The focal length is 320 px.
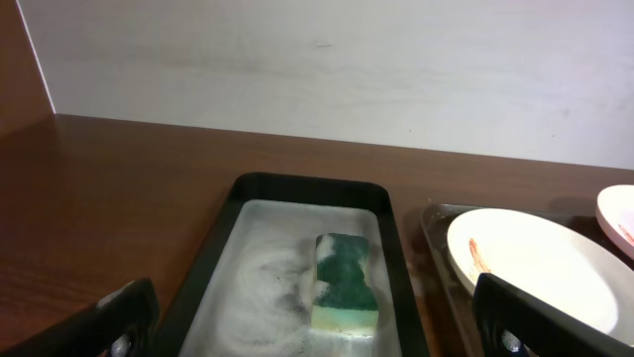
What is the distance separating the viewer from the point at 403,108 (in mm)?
588

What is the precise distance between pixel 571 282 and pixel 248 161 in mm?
448

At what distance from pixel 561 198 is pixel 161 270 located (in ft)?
1.865

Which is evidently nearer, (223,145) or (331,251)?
(331,251)

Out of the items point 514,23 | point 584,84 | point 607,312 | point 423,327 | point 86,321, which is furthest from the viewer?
point 584,84

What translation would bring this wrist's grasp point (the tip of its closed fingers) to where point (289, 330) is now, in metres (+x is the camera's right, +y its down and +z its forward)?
(-0.022, 0.091, 0.169)

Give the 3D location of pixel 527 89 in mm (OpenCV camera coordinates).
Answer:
(367, -157, 557)

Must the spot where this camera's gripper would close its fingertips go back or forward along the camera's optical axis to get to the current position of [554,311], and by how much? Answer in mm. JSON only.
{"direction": "back", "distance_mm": 26}

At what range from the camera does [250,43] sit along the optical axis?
0.548 meters

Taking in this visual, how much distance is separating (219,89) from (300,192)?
0.298m

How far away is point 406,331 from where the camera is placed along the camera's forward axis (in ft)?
0.849

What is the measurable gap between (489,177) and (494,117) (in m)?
0.122

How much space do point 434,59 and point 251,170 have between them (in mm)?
357

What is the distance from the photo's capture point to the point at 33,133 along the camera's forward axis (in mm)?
553

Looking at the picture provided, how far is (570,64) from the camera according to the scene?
0.533 meters

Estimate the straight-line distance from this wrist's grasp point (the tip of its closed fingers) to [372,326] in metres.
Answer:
0.192

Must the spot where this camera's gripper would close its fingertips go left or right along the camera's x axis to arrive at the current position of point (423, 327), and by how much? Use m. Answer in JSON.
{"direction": "right", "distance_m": 0.081}

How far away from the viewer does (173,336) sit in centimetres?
23.7

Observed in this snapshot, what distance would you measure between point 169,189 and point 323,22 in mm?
354

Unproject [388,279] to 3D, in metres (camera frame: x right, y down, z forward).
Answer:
(0.071, 0.099, 0.320)

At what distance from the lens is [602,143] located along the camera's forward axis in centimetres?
59.9

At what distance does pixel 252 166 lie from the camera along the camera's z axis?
512 mm

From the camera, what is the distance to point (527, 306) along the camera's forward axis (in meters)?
0.073

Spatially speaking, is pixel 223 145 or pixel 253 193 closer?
pixel 253 193

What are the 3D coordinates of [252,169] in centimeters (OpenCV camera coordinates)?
(-10.2, -1.6, 50.3)

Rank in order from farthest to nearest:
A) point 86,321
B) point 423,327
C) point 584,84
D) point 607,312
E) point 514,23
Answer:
point 584,84 > point 514,23 > point 607,312 > point 423,327 > point 86,321

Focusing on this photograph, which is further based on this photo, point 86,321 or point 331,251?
point 331,251
